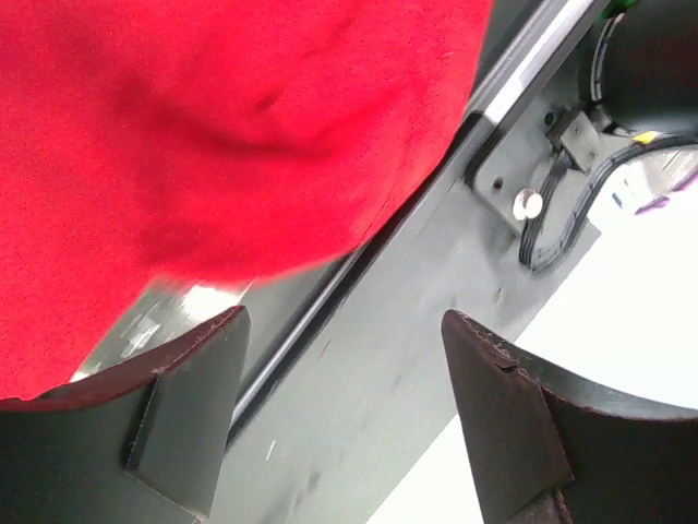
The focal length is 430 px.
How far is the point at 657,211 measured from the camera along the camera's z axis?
271 millimetres

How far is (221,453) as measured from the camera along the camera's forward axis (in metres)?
0.12

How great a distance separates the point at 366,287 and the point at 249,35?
0.12 metres

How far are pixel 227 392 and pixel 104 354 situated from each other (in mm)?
94

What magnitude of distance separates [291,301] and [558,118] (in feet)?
0.54

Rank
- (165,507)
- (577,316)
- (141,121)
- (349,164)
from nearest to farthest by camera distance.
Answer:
(165,507) → (141,121) → (349,164) → (577,316)

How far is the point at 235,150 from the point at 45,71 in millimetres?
65

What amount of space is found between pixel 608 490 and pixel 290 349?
0.18m

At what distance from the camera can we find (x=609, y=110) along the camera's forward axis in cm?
20.6

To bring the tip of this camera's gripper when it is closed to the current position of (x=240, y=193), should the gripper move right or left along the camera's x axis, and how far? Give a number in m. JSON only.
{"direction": "left", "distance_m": 0.042}

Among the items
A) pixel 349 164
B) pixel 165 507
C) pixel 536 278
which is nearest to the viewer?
pixel 165 507

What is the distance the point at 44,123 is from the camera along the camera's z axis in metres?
0.14

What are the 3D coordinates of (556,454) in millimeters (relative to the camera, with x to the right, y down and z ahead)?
(35, 32, 71)

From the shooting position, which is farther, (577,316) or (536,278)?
(577,316)

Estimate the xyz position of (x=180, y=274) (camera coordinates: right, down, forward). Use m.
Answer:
(-0.071, 0.004, 0.178)

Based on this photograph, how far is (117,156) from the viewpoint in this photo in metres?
0.15

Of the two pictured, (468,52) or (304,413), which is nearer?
(468,52)

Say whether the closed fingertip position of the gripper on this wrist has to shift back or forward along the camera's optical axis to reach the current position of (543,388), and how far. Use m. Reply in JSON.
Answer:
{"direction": "back", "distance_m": 0.068}

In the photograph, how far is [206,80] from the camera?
156mm

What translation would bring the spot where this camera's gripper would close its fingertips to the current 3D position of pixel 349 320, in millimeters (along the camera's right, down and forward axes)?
(1, 9, 73)

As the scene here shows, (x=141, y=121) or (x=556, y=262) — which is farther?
(x=556, y=262)

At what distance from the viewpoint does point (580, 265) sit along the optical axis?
265mm

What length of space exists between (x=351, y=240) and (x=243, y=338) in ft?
0.25

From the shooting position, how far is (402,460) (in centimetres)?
27.1

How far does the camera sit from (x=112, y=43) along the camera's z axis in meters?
0.14

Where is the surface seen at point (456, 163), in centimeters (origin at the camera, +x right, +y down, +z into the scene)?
(5.3, -5.1, 21.2)

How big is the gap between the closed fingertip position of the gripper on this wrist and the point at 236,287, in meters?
0.07
